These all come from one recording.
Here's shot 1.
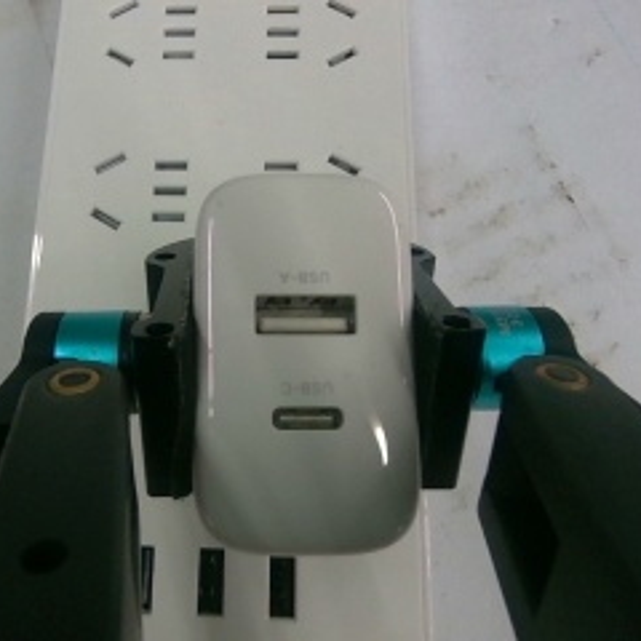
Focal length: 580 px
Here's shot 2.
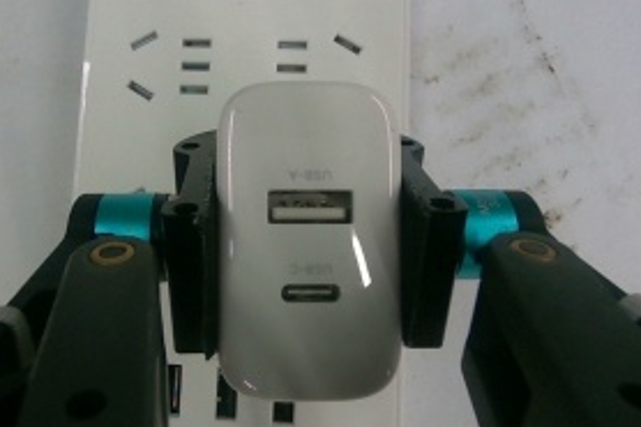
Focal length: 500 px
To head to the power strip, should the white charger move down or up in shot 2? Up
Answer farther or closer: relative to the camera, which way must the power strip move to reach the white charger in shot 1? Closer
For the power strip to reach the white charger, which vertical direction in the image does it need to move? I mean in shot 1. Down
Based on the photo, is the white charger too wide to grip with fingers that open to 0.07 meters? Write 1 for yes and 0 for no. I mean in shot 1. 0
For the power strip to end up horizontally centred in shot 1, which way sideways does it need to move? Right
